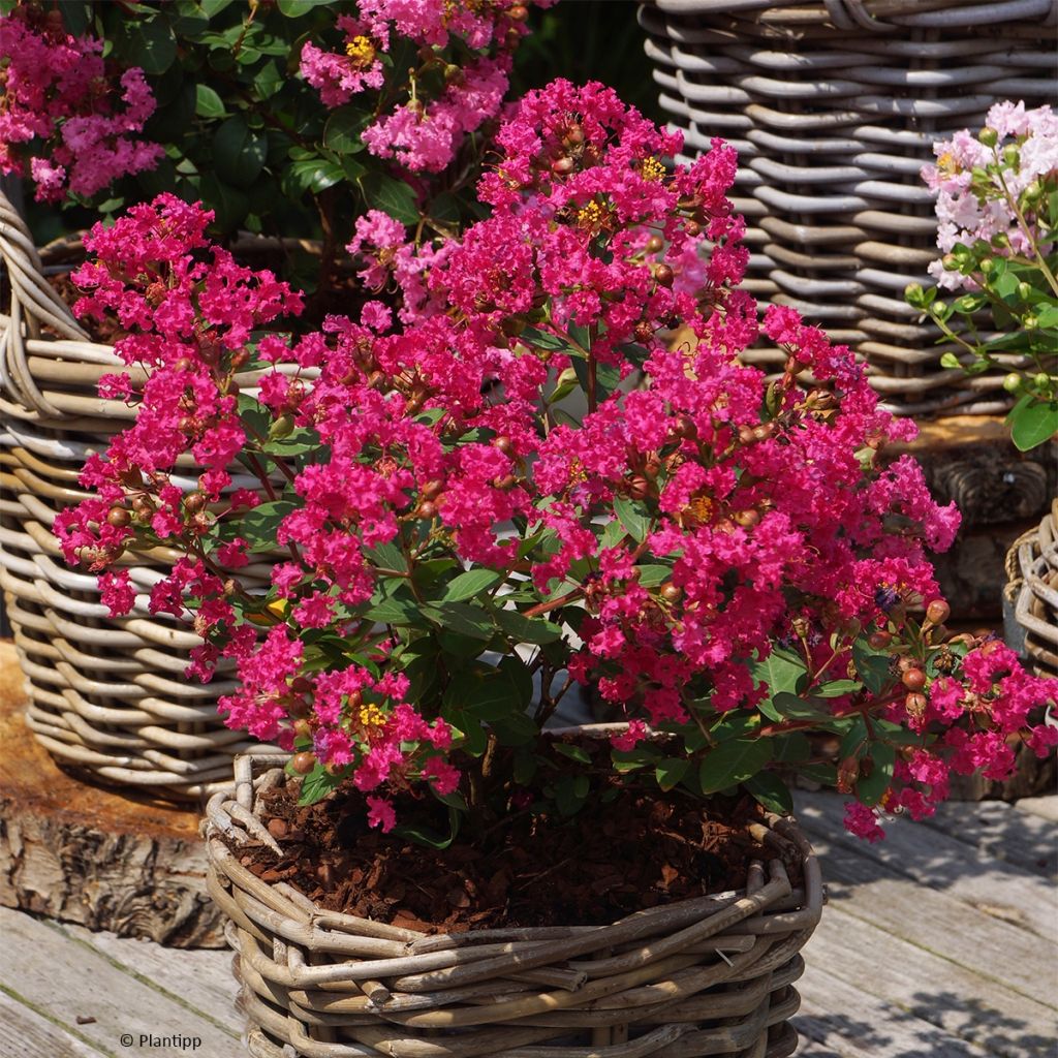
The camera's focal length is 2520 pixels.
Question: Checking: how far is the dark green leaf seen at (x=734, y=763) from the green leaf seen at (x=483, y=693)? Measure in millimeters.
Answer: Approximately 145 millimeters

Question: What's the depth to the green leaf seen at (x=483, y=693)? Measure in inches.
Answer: Approximately 55.5 inches

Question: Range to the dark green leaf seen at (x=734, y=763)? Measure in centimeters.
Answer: Approximately 140.6 centimeters

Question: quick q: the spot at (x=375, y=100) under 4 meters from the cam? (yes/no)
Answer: Yes

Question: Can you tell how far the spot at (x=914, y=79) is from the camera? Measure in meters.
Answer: Approximately 2.060 meters

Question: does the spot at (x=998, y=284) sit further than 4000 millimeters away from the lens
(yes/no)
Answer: No

